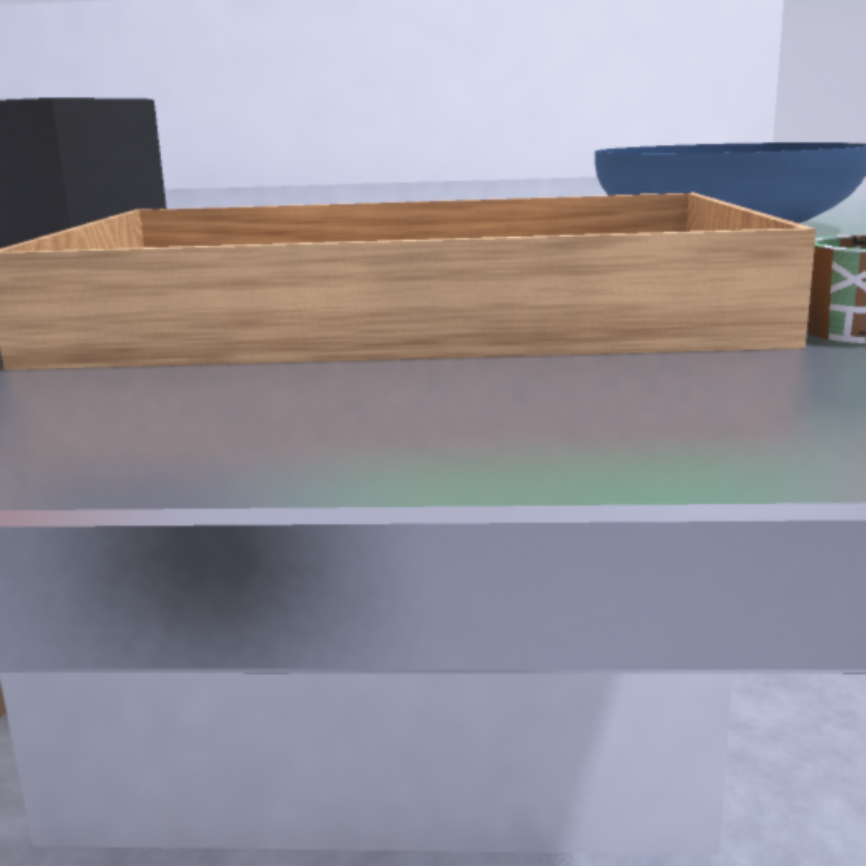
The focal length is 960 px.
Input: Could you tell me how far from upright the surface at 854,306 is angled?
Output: 5°
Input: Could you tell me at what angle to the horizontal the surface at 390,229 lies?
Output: 90°
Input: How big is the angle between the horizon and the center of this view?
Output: 18°
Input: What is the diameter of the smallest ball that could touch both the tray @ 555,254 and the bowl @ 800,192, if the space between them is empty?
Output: 3 inches
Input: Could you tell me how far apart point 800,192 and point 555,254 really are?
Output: 9 inches
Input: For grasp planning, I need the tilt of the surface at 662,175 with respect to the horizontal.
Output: 78°
